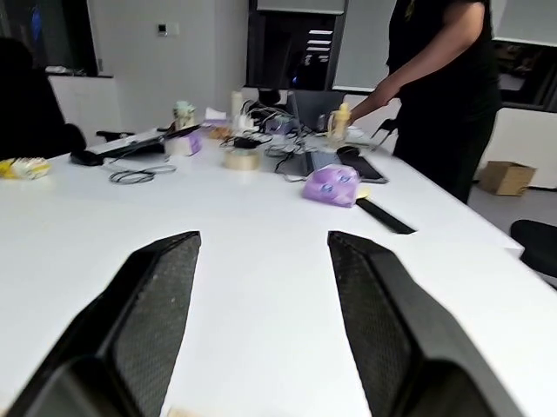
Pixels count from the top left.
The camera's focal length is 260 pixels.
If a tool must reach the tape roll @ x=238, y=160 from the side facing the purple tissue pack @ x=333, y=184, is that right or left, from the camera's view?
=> right
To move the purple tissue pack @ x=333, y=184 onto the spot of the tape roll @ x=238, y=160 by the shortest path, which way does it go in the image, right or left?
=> left
